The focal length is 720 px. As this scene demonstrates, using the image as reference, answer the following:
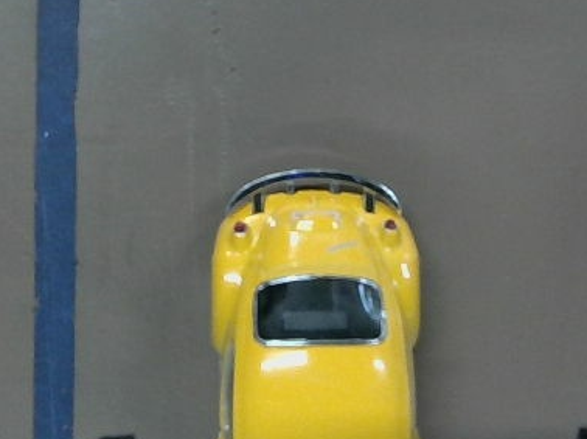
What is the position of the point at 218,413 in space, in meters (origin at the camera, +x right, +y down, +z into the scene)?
(-0.019, 0.050, 0.187)

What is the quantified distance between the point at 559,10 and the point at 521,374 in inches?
3.64

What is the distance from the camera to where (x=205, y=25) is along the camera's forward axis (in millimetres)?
173

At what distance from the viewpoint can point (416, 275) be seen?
0.542ft

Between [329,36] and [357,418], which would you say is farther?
[329,36]

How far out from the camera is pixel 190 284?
0.599 feet

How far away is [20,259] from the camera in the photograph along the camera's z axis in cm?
18.1

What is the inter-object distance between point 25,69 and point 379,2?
3.46 inches

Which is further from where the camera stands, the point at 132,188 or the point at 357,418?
the point at 132,188

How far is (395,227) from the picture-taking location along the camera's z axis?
167 mm

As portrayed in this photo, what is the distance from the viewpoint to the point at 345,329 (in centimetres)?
15.0

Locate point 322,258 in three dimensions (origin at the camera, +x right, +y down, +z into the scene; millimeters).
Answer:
(6, 8, 155)

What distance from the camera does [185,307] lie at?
0.601ft

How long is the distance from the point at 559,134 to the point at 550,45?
22mm

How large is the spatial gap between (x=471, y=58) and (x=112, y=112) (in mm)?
89

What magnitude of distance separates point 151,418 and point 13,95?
0.088 m

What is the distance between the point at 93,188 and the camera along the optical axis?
0.179 metres

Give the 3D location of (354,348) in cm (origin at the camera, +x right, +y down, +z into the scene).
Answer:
(1.3, 2.6, 14.8)

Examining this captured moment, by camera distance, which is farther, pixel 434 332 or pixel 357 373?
pixel 434 332

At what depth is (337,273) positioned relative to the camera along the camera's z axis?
154mm

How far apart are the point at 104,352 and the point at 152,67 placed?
7.3 cm
